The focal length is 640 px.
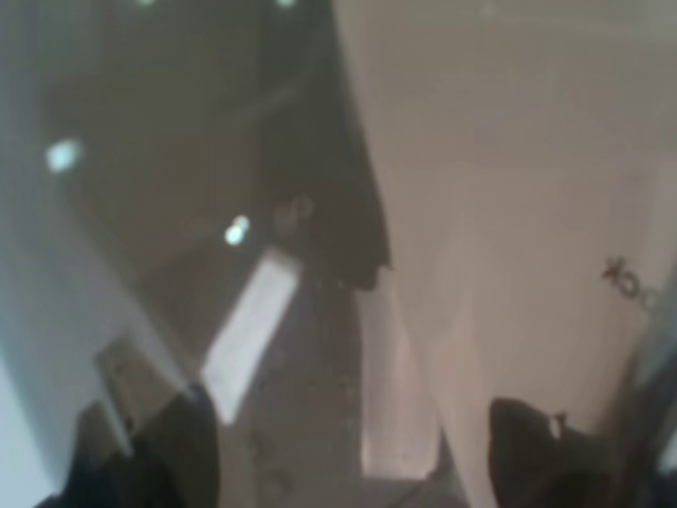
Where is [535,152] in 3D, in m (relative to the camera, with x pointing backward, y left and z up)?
(-0.236, -0.070, 0.038)

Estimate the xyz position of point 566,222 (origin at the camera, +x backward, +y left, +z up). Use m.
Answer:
(-0.240, -0.083, 0.013)

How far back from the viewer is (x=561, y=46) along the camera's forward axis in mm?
215

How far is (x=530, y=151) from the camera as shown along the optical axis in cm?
23.7

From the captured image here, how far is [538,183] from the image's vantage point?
0.784ft

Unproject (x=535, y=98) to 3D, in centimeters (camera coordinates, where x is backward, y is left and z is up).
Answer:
(-22.8, -6.8, 5.6)

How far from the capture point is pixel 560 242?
0.795ft

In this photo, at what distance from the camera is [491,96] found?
0.766 ft

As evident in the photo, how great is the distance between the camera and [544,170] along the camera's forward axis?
0.237m

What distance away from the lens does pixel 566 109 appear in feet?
0.739

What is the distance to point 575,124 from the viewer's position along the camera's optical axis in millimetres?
226

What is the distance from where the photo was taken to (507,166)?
0.241 meters
